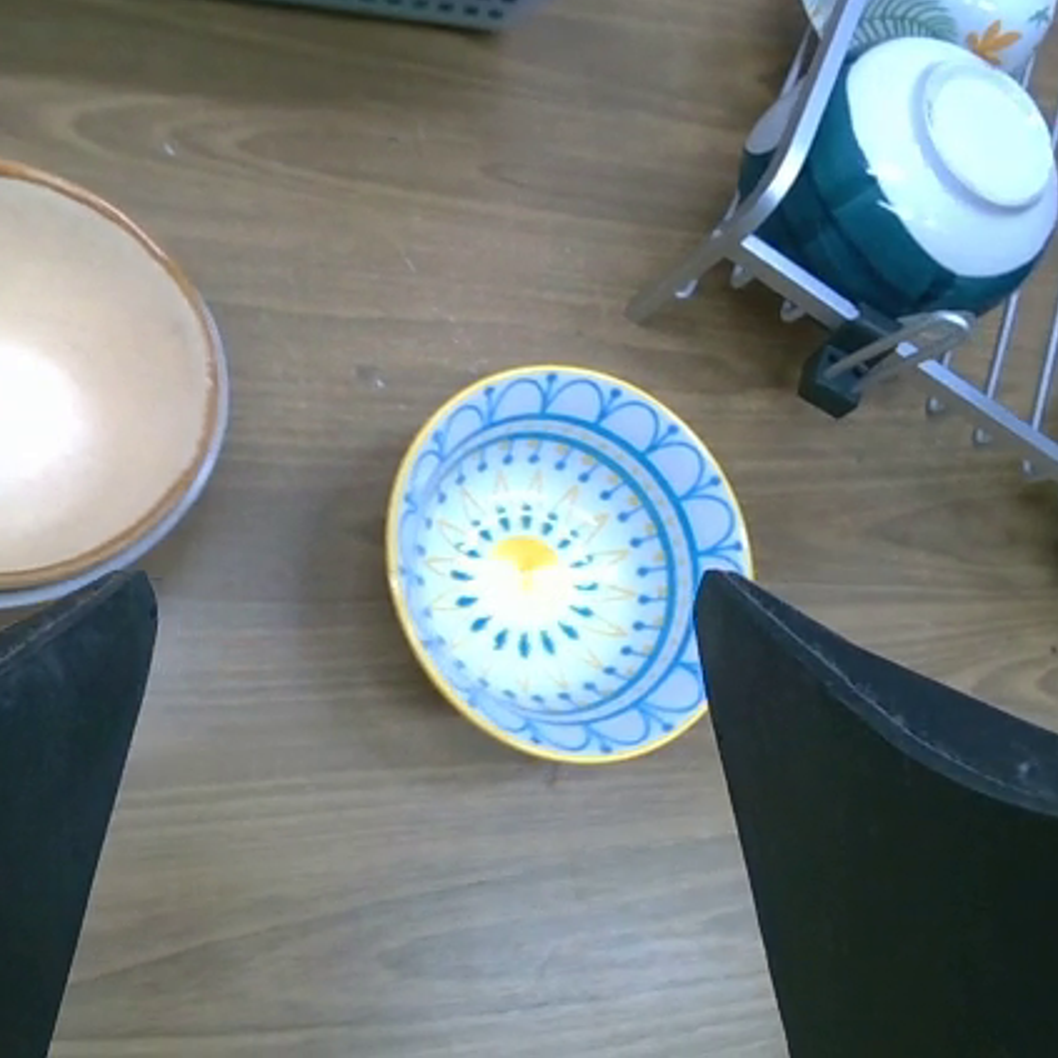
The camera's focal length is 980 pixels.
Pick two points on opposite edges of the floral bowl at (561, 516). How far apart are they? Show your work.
True size ≈ 12.0 cm
Opposite edges: (501, 738), (622, 380)
Apparent size = √((622 − 501)² + (738 − 380)²) = 378 px
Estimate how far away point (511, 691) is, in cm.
31.6
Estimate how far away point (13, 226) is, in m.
0.26
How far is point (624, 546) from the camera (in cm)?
34.3
